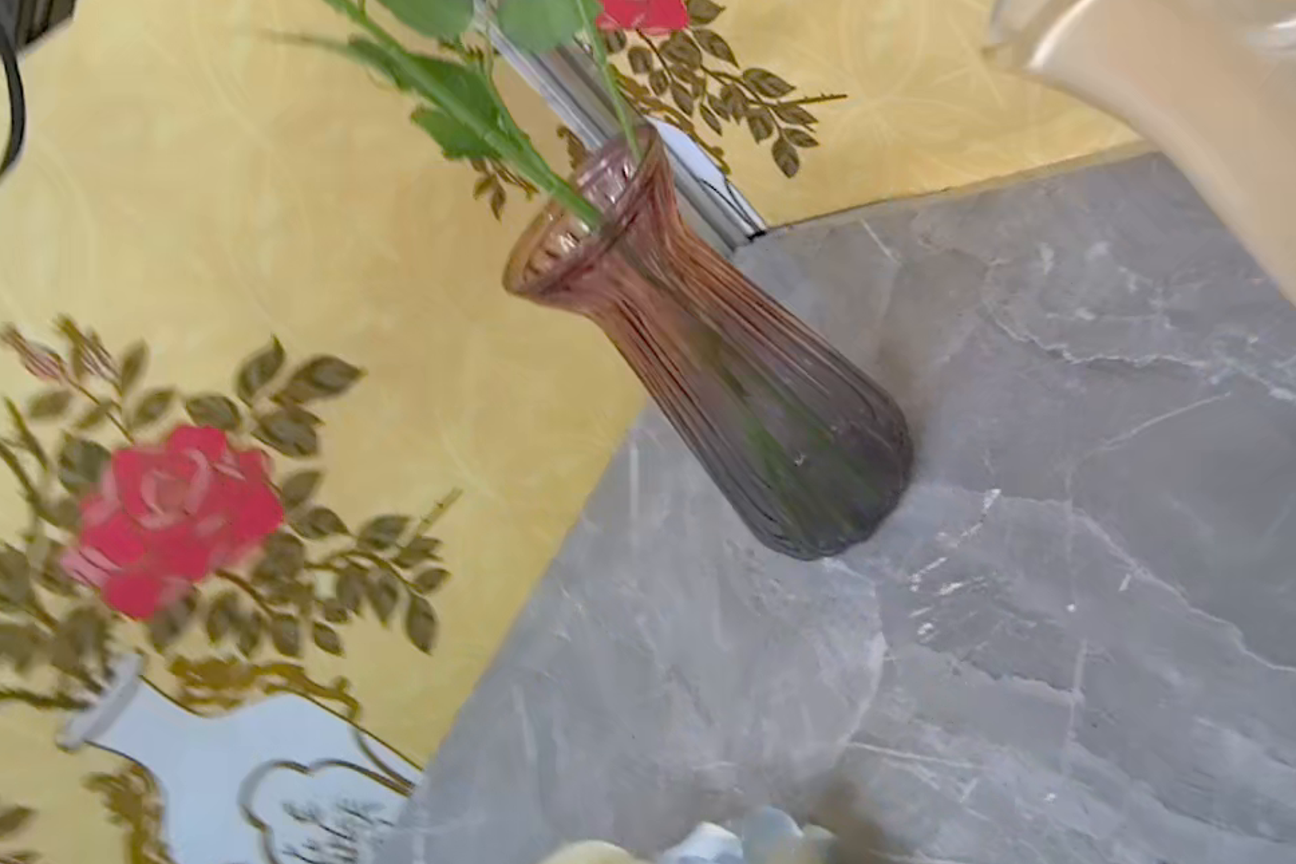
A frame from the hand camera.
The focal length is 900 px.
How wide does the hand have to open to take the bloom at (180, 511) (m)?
Somewhere near 0.094 m.
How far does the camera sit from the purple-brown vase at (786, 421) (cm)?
It's about 44.1 cm away.
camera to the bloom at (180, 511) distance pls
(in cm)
The bloom at (180, 511) sits about 60.6 cm away.
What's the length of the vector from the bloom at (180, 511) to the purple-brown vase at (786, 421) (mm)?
Around 427 mm, point to point.
